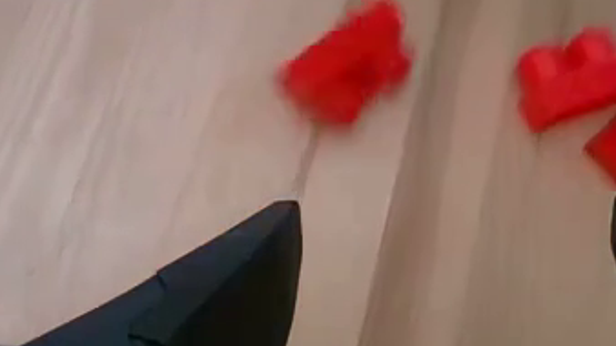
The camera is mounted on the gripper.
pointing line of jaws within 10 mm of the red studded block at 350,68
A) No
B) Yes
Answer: A
